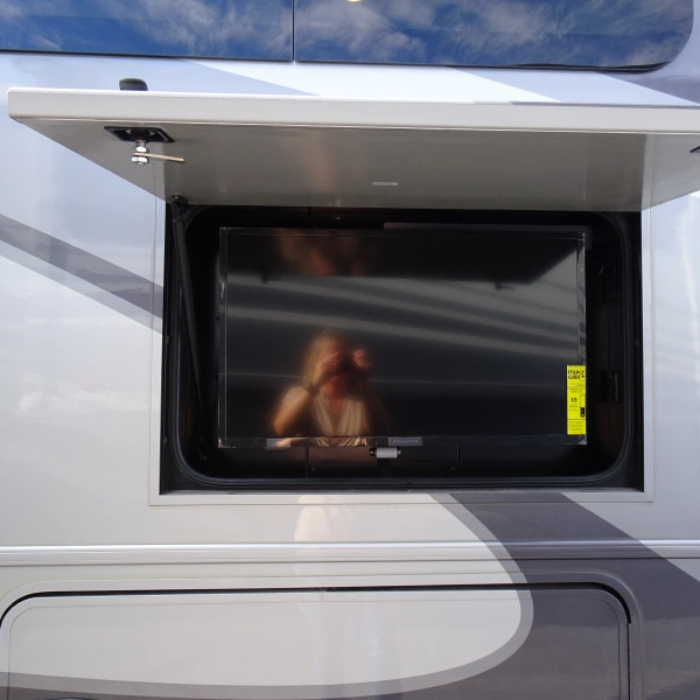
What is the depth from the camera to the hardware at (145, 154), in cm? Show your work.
Opposite edges: (136, 141), (184, 162)
True size across the view: about 5.9 cm
Size in the image = sqrt((184 - 136)^2 + (162 - 141)^2) = 52 px
Focal length: about 650 px
Depth = focal length * true size / size in the image = 650 * 5.9 / 52 = 73.8 cm
